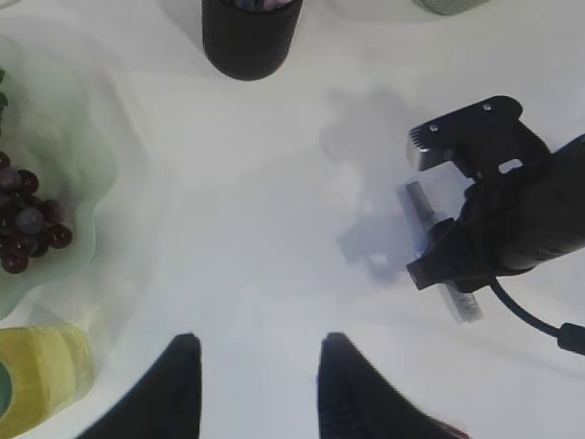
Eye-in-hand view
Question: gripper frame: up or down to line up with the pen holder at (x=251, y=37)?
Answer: up

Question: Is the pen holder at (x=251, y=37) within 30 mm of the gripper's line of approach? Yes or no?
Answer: No

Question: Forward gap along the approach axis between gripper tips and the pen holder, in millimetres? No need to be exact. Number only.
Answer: 326

